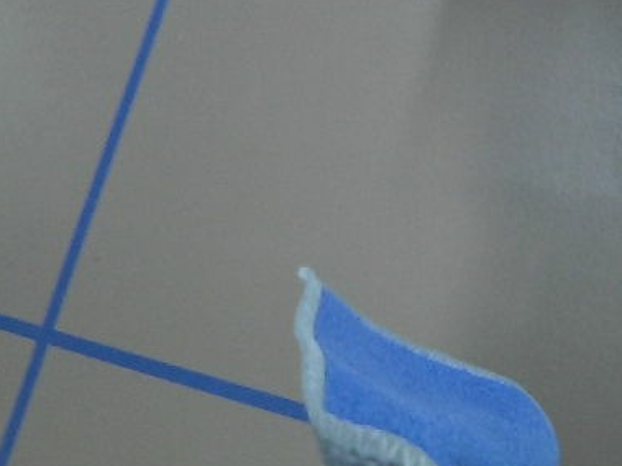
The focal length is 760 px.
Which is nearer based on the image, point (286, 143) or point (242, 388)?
point (242, 388)

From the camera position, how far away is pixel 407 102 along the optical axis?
0.472 m

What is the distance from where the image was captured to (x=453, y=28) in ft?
1.557

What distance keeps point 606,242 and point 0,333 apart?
0.395m

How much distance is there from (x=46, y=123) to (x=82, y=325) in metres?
0.157

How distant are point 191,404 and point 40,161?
8.49 inches

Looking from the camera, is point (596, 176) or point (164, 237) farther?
point (164, 237)

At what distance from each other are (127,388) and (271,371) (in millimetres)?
97

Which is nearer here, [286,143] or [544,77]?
[544,77]

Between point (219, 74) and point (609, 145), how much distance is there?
0.857 feet

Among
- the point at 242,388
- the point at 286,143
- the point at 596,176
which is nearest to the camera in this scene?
the point at 596,176

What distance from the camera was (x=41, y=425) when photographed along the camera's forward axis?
49.9 centimetres

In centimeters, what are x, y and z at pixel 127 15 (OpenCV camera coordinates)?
(-13.4, -16.0, 56.6)

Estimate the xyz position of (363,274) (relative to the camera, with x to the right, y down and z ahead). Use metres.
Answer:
(0.031, 0.025, 0.452)

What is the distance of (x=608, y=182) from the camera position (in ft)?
1.369

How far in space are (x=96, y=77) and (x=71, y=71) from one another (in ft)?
0.076

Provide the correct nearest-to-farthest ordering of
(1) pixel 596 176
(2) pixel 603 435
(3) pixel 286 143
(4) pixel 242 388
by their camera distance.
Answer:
(2) pixel 603 435
(1) pixel 596 176
(4) pixel 242 388
(3) pixel 286 143

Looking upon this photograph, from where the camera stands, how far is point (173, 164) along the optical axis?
1.699 feet

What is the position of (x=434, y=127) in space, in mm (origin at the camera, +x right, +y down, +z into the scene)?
(76, -65, 462)

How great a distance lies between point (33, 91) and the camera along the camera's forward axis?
0.576 metres

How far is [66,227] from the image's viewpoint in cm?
53.4

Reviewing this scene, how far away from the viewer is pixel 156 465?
1.525ft

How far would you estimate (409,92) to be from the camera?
473 millimetres
